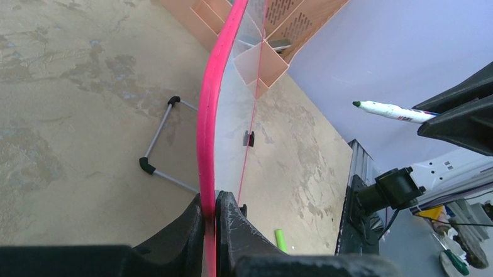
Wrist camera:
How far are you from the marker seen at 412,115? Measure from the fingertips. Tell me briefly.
Close to 166mm.

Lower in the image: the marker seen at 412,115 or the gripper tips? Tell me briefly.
In the image, the gripper tips appear lower than the marker seen at 412,115.

